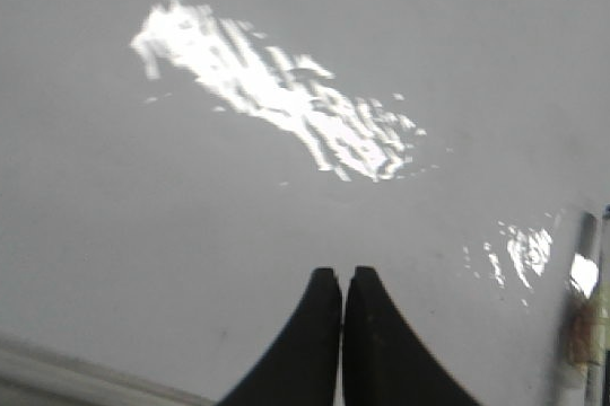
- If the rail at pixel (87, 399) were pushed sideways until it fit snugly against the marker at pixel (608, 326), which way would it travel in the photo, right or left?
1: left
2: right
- 2
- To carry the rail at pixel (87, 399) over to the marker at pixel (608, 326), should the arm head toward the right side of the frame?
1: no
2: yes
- 2
